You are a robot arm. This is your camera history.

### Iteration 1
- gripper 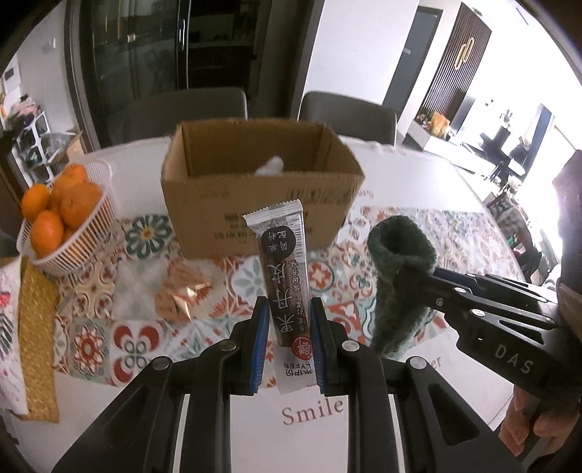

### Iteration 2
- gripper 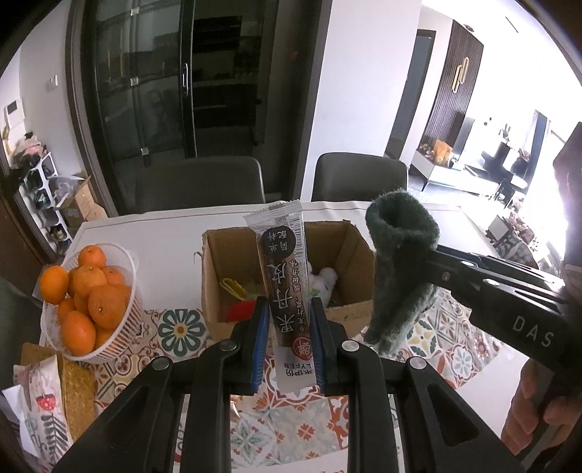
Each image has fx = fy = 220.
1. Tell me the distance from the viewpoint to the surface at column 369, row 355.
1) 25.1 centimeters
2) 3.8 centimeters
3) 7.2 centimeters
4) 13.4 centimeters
3) 7.2 centimeters
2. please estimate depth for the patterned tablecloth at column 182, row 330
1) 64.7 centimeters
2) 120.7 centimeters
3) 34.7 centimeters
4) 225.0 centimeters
3) 34.7 centimeters
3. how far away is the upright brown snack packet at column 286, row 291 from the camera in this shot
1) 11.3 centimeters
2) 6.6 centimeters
1) 11.3 centimeters
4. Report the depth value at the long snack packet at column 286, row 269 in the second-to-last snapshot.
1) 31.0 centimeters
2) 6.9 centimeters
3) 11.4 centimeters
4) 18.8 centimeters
3) 11.4 centimeters
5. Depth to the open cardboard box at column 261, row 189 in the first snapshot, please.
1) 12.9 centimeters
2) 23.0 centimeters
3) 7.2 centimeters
2) 23.0 centimeters
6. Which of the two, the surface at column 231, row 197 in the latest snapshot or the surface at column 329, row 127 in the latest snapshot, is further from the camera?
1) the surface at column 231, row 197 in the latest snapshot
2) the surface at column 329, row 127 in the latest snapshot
2) the surface at column 329, row 127 in the latest snapshot
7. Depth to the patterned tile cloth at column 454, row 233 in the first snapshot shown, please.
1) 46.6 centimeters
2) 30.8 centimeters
1) 46.6 centimeters
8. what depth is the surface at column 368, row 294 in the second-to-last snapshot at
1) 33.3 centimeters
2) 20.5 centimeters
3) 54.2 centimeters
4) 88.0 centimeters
1) 33.3 centimeters
